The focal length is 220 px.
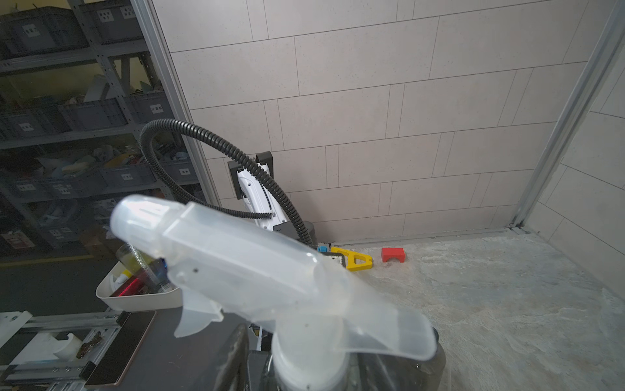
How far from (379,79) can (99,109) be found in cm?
204.4

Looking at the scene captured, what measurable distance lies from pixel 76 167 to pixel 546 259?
3.005 m

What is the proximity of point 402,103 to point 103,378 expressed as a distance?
93.6 cm

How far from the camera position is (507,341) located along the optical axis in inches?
18.17

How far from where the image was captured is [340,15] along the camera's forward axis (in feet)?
1.605

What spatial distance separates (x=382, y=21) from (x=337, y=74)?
0.446ft

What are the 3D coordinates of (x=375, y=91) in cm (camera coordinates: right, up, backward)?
(18.8, 28.0, -56.6)

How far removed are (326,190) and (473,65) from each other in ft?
1.554

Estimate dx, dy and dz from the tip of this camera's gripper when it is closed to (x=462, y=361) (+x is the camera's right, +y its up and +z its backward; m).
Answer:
(0.322, -0.240, -0.347)

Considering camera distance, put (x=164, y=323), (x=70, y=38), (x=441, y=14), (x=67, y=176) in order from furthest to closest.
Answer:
1. (x=67, y=176)
2. (x=70, y=38)
3. (x=164, y=323)
4. (x=441, y=14)

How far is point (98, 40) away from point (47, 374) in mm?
1787

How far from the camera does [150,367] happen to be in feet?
1.622

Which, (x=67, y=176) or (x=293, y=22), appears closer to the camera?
(x=293, y=22)

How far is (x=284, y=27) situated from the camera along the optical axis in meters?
0.503

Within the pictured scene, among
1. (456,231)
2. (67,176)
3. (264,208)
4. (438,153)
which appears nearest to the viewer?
(264,208)

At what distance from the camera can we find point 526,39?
1.639ft

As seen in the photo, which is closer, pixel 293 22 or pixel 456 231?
pixel 293 22

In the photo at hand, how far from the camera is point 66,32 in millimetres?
1362

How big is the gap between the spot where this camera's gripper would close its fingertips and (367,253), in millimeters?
642

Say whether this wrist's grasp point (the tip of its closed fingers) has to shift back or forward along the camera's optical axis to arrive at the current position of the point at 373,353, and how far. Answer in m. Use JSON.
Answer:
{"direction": "back", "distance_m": 0.024}

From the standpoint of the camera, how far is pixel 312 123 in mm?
611

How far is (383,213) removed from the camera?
2.483 feet

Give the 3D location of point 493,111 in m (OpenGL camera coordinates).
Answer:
(0.508, 0.239, -0.580)

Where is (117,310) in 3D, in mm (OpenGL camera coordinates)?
(-509, -263, -600)

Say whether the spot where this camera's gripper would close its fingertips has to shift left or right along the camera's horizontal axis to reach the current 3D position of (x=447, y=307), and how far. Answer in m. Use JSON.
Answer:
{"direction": "right", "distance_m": 0.351}

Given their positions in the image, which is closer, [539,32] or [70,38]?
[539,32]

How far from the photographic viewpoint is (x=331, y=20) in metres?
0.494
